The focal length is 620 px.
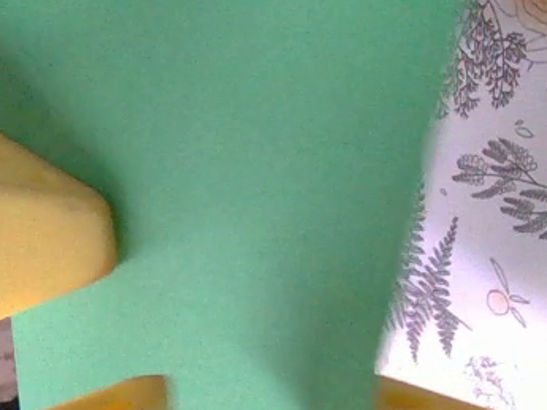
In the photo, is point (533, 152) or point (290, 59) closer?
point (290, 59)

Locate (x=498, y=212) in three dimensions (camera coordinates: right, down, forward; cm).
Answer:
(7.0, 0.2, 19.5)

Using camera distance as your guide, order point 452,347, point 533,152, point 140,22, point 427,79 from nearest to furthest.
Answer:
point 427,79
point 140,22
point 533,152
point 452,347

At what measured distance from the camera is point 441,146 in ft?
0.705

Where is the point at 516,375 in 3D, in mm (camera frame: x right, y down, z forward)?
(74, 52, 195)

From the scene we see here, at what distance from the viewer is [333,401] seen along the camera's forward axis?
8.1 centimetres

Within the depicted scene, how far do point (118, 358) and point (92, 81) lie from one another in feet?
0.164

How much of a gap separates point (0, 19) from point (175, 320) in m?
0.065

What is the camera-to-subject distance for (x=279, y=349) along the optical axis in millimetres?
86

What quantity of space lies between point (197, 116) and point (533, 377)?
0.149 metres

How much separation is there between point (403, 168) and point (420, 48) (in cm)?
1.3

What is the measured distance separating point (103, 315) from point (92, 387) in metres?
0.019

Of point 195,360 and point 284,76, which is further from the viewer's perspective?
point 195,360

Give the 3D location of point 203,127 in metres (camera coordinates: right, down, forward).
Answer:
(-0.010, -0.011, 0.087)

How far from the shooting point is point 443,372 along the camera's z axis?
0.736ft

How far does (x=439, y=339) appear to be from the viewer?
0.224 m

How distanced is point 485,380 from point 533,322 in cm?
3.1

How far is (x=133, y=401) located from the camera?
0.080 m

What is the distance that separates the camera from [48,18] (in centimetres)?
10.3

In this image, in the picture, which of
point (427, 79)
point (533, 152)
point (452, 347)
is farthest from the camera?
point (452, 347)

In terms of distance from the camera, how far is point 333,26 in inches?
2.76

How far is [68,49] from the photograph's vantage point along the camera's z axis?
102mm
